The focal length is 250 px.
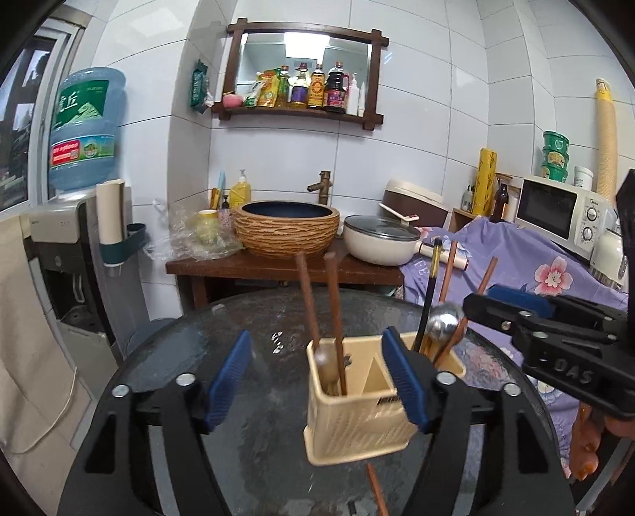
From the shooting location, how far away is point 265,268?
732 mm

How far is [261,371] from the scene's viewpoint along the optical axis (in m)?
0.357

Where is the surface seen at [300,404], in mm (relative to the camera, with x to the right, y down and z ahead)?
(-24, 210, 305)

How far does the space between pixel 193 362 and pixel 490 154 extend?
140.1 centimetres

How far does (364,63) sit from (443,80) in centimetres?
44.4

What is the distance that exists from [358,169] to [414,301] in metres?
0.662

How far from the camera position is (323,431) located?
177mm

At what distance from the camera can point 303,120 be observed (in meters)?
0.986

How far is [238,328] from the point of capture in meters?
0.454

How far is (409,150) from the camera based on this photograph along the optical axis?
42.32 inches

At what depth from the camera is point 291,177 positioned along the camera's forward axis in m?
1.079

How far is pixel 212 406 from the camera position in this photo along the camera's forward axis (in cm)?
6.3

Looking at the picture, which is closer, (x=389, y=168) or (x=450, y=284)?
(x=450, y=284)

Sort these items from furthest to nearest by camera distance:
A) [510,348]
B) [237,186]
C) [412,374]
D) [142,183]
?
1. [237,186]
2. [142,183]
3. [510,348]
4. [412,374]

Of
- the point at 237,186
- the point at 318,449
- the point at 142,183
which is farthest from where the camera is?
the point at 237,186

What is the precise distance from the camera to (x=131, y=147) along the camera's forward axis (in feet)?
1.919

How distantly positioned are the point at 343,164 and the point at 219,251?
0.683 meters

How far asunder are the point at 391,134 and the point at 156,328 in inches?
52.03

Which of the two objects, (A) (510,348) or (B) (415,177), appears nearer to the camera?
(A) (510,348)

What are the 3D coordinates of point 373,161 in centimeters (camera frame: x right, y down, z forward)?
(26.7, -46.4, 108.3)

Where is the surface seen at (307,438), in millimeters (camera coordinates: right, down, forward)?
(-12, 224, 244)

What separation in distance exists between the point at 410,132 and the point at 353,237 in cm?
69.8
